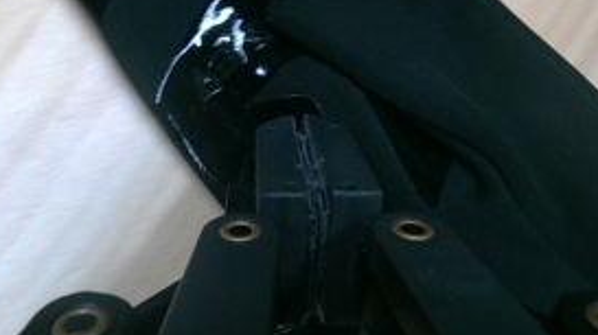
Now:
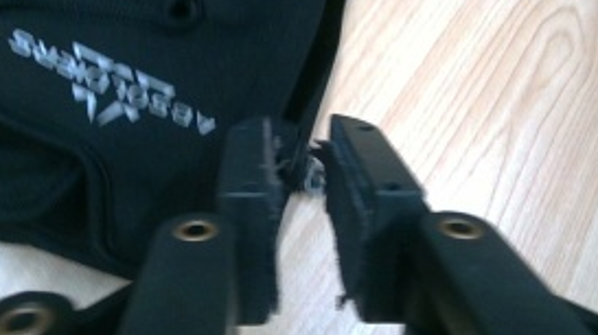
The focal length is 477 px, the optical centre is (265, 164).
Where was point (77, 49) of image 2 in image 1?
moved
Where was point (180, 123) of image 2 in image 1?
moved
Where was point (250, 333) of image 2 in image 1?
hidden
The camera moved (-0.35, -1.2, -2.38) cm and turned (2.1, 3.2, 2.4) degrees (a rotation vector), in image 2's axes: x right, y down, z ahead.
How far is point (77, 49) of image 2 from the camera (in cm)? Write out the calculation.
In image 1: it moved, so can't triangulate
Depth by eye ≈ 11.6 cm
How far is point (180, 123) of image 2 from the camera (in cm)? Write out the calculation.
In image 1: it moved, so can't triangulate
Depth by eye ≈ 12.2 cm
